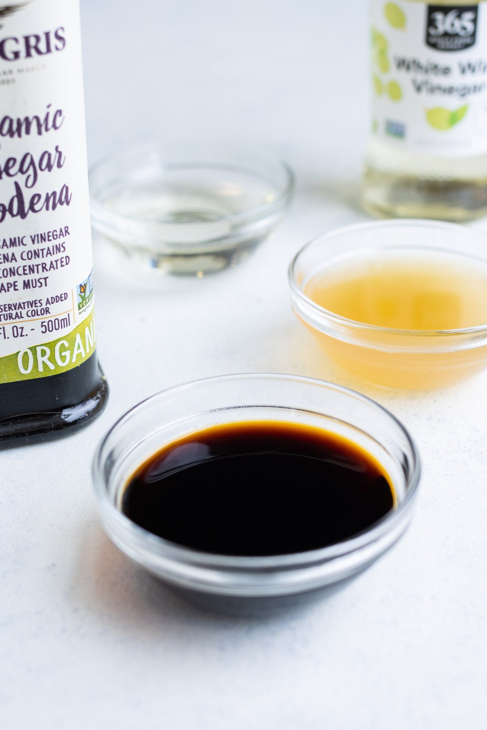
The distance between the lens and the black label on bottle at (451, 27) is 50.7 cm.
The camera is separated from the rim of glass bowl at (256, 560) by 32.8 cm.
Looking through the camera, the spot at pixel (139, 269) is about 53.5 cm away.
Relative to the camera, the glass bowl with clear liquid at (189, 204) sits at a depth of 56.8 cm.
The dark brown liquid at (257, 489) sits 37.2 cm from the camera.
From the camera, the spot at pixel (119, 125) is more distant than the glass bowl with dark balsamic vinegar at (255, 488) by 30.8 cm.
Looking through the camera, the spot at pixel (419, 587) is about 37.2 cm away.
